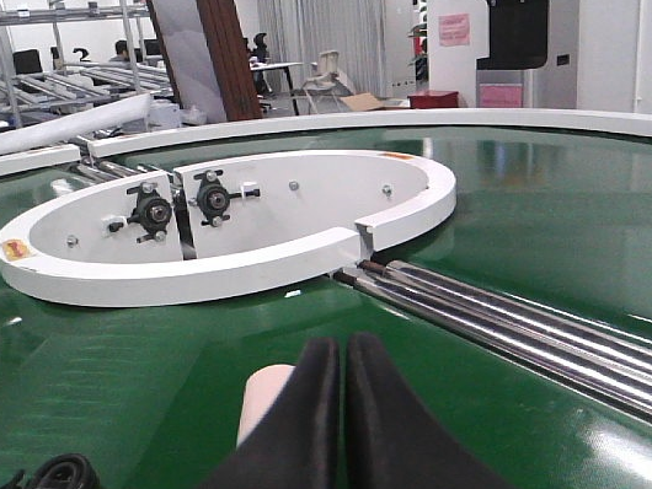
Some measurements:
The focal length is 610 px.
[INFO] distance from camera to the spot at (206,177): 1122mm
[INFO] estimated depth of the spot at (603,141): 1184mm
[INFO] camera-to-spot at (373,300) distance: 602mm
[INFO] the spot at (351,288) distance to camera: 661mm
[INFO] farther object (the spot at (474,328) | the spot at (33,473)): the spot at (474,328)
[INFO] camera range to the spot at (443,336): 521mm
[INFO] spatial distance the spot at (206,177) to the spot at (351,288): 551mm
